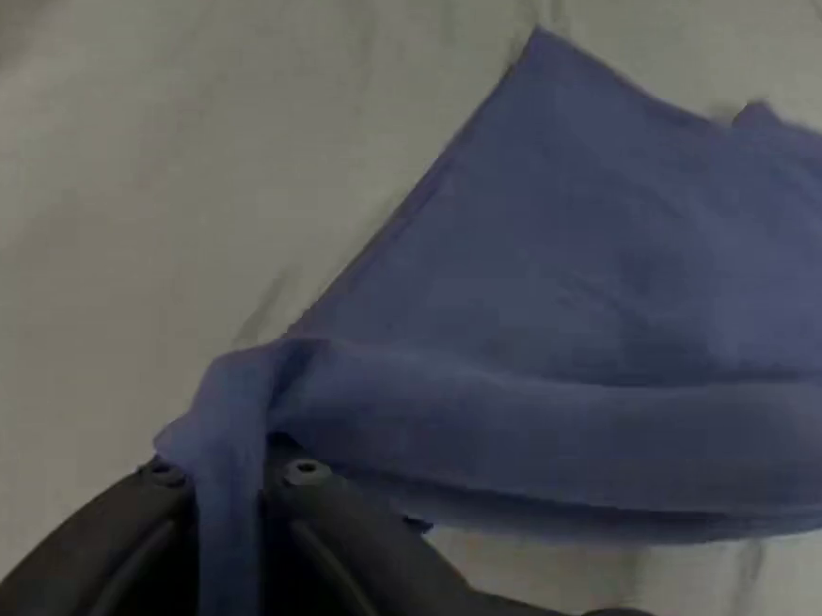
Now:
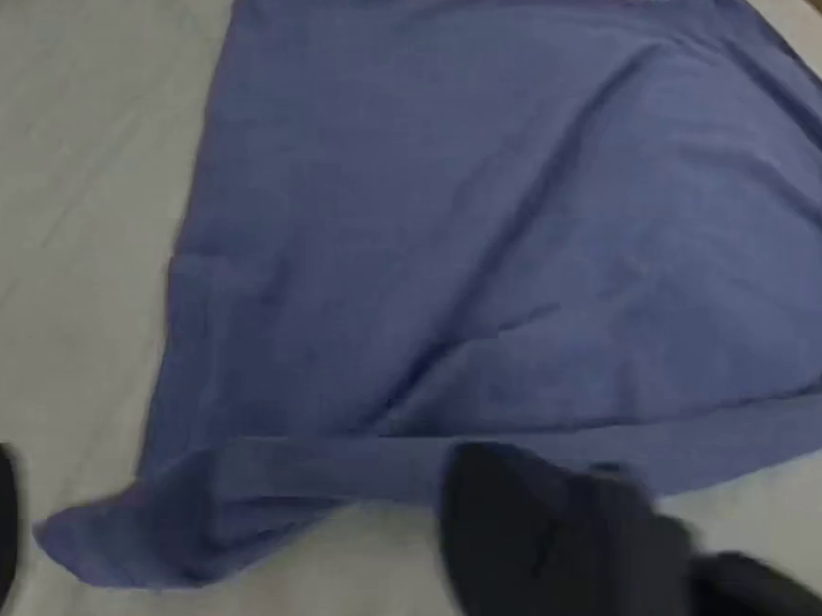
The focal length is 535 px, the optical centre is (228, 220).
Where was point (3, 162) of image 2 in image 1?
[122, 212]
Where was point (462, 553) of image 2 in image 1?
on the gripper
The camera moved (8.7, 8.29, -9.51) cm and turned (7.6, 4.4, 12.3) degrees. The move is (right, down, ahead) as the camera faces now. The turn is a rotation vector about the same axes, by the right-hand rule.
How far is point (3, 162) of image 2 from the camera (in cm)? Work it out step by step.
Same point in image 1: (122, 212)
Lens distortion: too large to triangulate
Depth by eye ≈ 34.5 cm
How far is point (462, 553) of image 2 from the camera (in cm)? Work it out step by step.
Same point in image 1: it moves with the camera, so can't triangulate
Depth by eye ≈ 8.6 cm
